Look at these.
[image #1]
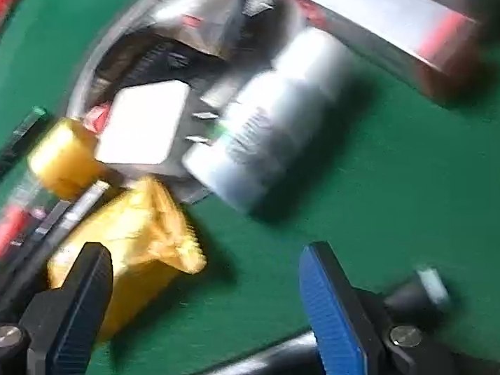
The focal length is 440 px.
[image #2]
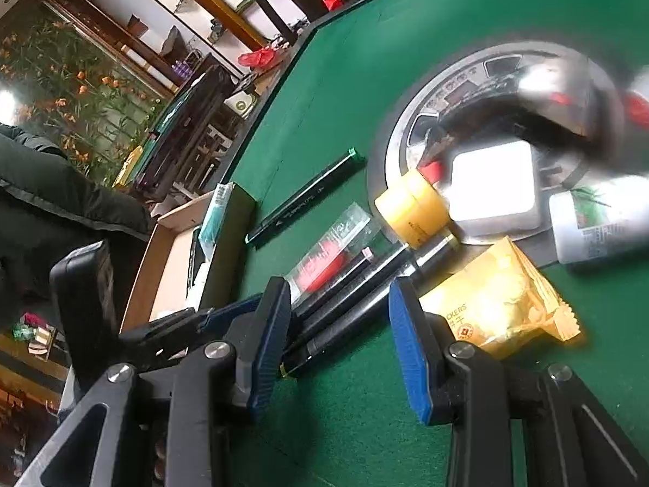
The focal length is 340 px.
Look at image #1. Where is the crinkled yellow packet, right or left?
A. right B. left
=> B. left
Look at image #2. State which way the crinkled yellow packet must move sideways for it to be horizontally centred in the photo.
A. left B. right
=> A. left
